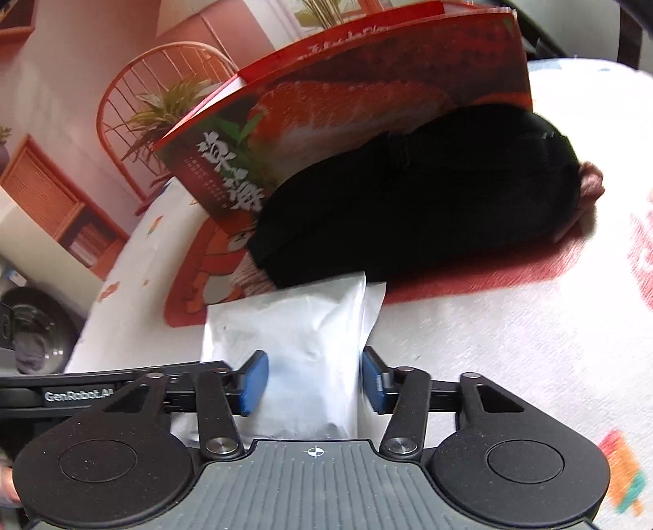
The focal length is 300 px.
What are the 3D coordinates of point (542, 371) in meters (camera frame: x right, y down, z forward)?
(0.115, 0.043, 0.117)

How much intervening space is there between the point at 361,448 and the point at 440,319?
0.412 ft

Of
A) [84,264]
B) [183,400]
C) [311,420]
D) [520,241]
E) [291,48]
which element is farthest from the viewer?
[84,264]

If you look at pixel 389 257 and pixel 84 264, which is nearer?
pixel 389 257

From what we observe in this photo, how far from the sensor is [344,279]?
183 mm

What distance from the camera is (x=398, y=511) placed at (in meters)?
0.04

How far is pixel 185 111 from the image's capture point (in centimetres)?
66.0

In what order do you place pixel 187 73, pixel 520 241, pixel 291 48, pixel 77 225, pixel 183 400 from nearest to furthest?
pixel 183 400 → pixel 520 241 → pixel 291 48 → pixel 187 73 → pixel 77 225

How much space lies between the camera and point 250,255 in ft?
0.75

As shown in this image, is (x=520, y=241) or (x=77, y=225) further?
(x=77, y=225)

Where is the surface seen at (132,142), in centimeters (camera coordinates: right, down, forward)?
(-48.4, -38.3, 65.2)

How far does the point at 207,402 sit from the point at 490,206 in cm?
17.1

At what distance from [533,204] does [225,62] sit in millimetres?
787

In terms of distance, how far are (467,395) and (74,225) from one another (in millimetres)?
1016

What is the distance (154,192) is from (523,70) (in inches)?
34.92

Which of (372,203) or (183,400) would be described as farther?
(372,203)

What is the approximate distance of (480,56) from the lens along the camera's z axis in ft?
0.42

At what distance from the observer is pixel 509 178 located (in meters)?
0.15

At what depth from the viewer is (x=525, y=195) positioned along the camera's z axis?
142 millimetres

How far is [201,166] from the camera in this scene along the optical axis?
246mm

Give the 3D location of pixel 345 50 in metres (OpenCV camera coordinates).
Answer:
(0.020, -0.146, 0.148)

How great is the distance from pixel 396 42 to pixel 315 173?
0.11 meters

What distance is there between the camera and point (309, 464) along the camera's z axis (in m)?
0.05
